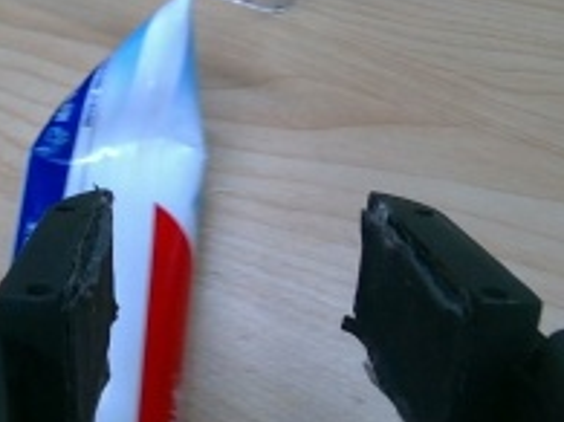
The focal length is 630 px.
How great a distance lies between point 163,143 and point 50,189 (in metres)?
0.03

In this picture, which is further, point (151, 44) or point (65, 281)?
point (151, 44)

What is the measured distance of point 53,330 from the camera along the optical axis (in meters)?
0.07

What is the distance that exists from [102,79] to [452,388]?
0.12m

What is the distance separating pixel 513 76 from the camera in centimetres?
22.3

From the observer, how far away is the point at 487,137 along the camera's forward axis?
0.680 feet

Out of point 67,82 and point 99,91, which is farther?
point 67,82

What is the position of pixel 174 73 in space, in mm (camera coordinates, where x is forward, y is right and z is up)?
(171, -30, 38)

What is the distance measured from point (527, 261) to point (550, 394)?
0.12m

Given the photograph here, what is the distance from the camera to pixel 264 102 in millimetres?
212

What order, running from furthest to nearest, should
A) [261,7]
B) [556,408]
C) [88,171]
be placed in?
1. [261,7]
2. [88,171]
3. [556,408]

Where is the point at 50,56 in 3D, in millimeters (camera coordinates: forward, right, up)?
(222, -85, 57)

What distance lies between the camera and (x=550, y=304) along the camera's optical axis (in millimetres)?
176

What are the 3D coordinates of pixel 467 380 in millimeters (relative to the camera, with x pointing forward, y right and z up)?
(77, 21, -20)

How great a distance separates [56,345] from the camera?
0.07 metres

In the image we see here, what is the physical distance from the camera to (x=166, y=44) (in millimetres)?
171

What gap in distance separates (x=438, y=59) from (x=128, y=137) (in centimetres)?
11.7

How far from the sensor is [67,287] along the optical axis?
0.07m

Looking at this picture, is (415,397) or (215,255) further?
(215,255)

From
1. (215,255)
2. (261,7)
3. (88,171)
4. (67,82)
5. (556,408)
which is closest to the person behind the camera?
(556,408)

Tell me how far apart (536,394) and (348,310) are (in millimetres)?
98

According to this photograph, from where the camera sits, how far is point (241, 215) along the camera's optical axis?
18.6cm

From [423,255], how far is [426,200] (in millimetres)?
107
